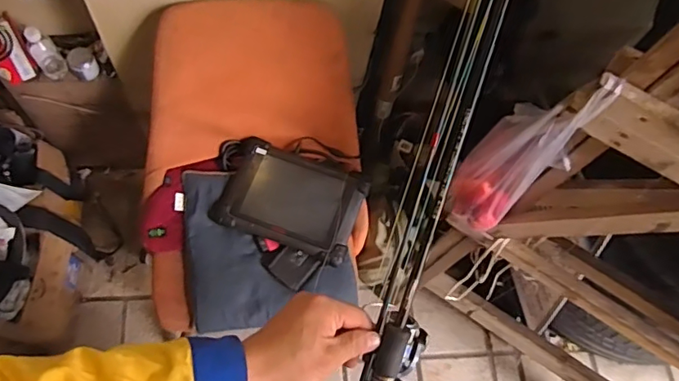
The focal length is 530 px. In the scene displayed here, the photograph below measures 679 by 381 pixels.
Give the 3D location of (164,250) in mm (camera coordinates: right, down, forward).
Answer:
(-401, 136, 1188)

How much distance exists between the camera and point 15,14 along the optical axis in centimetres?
121.3

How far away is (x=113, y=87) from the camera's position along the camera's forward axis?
135.4 cm

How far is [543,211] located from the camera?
97.3 cm

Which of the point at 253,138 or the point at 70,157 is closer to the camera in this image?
the point at 253,138

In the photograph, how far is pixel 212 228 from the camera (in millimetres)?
1194

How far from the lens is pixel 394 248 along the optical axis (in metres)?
1.268

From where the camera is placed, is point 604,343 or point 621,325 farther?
point 604,343

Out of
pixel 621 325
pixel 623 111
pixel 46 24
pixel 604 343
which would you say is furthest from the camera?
pixel 604 343

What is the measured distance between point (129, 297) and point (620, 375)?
4.690ft

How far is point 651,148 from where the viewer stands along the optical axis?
748mm

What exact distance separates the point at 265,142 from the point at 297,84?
0.541 ft

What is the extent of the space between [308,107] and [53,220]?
2.392ft

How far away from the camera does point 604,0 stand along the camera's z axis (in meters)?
1.287

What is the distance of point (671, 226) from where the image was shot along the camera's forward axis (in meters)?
0.821

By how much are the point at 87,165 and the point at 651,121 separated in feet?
5.074

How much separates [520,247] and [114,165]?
52.13 inches

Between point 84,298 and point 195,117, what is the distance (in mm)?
730

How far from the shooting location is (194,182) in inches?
47.47

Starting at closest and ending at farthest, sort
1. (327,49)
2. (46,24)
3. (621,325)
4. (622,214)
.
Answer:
(622,214) → (621,325) → (327,49) → (46,24)

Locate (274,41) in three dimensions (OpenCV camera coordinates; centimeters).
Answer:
(-13.8, -31.2, 111.3)

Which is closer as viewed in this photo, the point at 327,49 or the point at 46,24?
the point at 327,49

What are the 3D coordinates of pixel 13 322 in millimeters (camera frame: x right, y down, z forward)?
(-736, 299, 1137)
